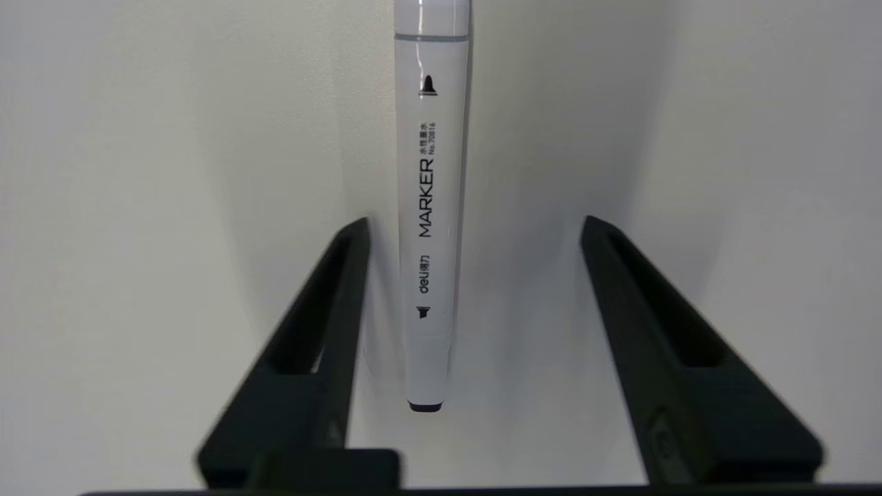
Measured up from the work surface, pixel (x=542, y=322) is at 0.0 centimetres.
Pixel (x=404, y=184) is 1.6 centimetres above the work surface.
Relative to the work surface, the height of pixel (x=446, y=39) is 1.6 centimetres.
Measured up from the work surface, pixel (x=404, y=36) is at 1.6 centimetres.
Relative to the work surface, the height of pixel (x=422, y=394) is 1.6 centimetres.
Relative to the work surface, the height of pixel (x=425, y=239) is 1.7 centimetres.
